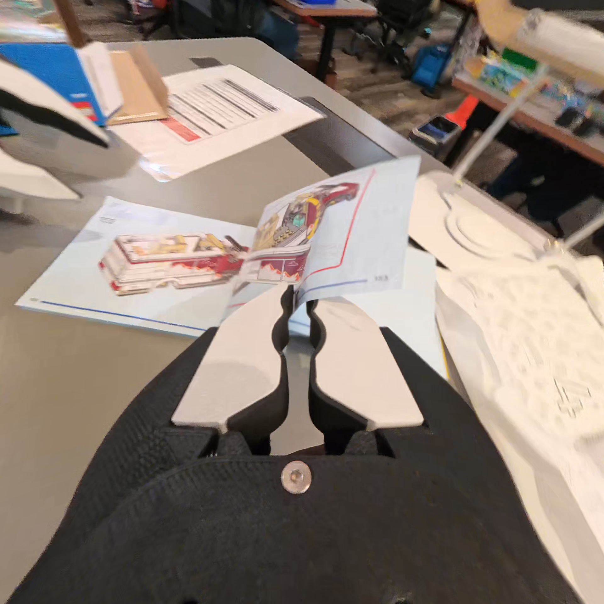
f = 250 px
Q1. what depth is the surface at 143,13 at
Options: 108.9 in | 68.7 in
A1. 108.9 in

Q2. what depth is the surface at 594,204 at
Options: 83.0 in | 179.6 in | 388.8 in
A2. 83.0 in

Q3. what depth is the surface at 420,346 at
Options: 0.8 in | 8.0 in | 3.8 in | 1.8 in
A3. 8.0 in

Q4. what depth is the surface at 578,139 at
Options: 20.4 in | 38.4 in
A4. 38.4 in

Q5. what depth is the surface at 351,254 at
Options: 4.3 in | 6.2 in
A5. 4.3 in

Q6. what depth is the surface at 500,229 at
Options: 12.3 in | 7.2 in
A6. 12.3 in

